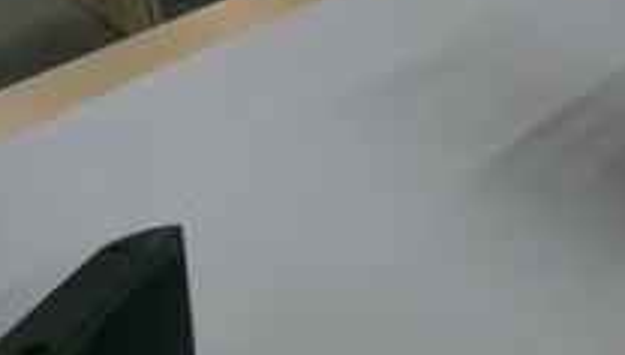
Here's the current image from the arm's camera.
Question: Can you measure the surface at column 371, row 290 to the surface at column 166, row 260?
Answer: about 7.4 inches

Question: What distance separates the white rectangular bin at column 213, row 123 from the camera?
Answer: can't see any white rectangular bin

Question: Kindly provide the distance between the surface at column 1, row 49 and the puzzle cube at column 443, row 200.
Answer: not in frame

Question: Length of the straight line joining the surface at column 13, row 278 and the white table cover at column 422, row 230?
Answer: about 7.3 inches

